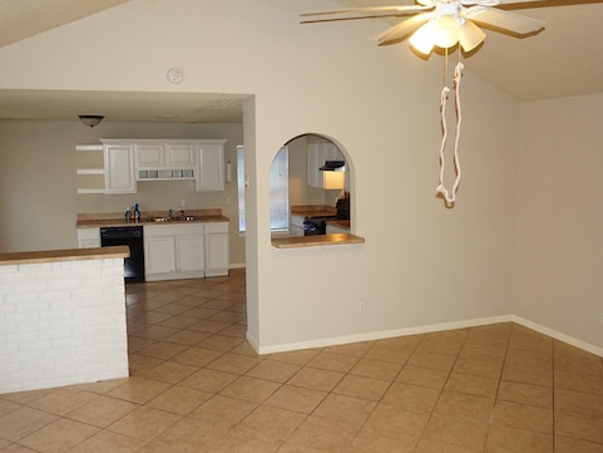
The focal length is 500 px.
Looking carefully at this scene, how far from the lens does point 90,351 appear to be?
407 centimetres

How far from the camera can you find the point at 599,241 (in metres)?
4.59

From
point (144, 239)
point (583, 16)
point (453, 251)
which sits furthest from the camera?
point (144, 239)

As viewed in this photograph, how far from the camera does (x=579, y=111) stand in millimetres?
4682

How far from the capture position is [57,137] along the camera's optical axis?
712 centimetres

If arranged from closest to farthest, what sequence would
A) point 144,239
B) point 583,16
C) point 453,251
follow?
point 583,16 < point 453,251 < point 144,239

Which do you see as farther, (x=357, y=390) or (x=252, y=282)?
(x=252, y=282)

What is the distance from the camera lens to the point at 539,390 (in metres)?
3.98

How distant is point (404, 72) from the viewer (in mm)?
4793

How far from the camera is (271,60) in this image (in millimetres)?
4373

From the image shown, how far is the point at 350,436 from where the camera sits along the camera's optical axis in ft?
11.0

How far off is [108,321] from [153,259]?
3.21 m

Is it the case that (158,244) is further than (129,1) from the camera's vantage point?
Yes

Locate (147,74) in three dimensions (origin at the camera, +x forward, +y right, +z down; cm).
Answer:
(407, -126, -123)

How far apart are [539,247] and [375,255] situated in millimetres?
1744

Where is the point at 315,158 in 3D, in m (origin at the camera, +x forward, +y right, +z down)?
(8.19, 0.22, -1.10)

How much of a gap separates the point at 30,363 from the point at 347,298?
2.78 m

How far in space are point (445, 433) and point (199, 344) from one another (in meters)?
2.50

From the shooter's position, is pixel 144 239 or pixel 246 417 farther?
pixel 144 239

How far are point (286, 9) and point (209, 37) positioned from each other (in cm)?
73

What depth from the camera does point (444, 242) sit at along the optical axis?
16.9 ft

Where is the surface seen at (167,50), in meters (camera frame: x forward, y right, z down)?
(4.10, -1.10, -1.44)

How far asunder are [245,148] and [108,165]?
3.18m
